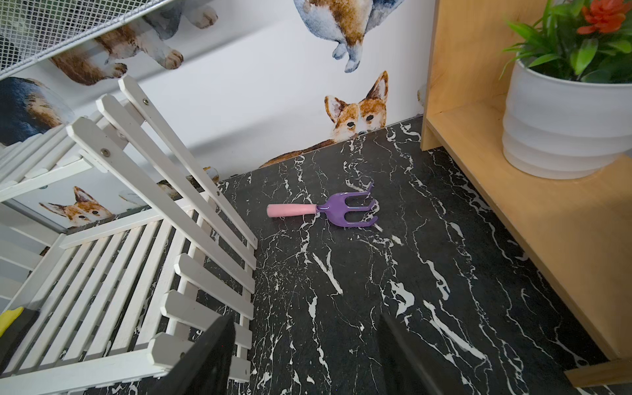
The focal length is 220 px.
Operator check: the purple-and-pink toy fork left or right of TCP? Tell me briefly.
From what I can see, right.
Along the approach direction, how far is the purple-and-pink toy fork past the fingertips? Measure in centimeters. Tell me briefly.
29.8 cm ahead.
